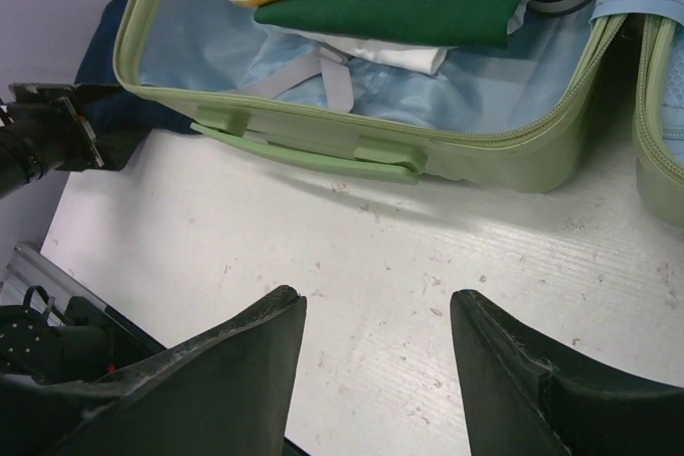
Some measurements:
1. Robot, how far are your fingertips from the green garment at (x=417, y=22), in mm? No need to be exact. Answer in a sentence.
That's about 253 mm.
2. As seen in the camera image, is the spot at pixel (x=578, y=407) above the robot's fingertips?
No.
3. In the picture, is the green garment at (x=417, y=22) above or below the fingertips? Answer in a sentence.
The green garment at (x=417, y=22) appears above the fingertips in the picture.
